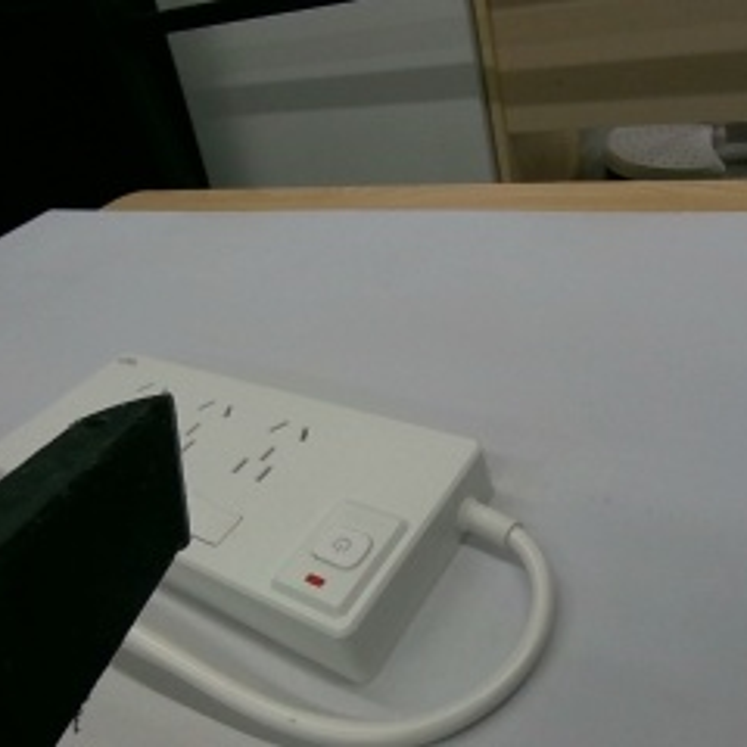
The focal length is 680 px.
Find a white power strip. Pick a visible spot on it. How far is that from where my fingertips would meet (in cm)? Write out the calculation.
Where the fingertips would meet: at (484, 412), depth ~ 11.2 cm
White power strip: at (328, 490), depth ~ 23.6 cm
Forward = object depth - fingertip depth = 23.6 - 11.2 = 12.4 cm
Right of the fingertips ~ -4.5 cm
Down from the fingertips ~ 3.4 cm
Straight-line distance = sqrt(forward**2 + right**2 + down**2) = sqrt(12.4**2 + (-4.5)**2 + 3.4**2) = 13.6 cm
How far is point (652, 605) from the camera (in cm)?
20.5
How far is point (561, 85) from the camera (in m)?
1.42
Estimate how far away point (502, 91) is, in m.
1.47
